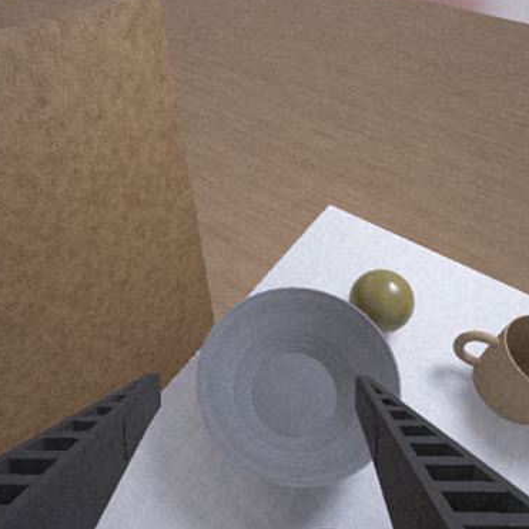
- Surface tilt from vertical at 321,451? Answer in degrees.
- 41 deg
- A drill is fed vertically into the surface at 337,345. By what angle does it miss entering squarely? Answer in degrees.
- 49 deg
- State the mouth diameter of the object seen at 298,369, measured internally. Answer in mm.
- 166 millimeters
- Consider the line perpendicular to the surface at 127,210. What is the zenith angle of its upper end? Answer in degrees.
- 90 deg
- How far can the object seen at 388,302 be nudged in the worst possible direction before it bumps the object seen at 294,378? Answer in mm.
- 10 millimeters
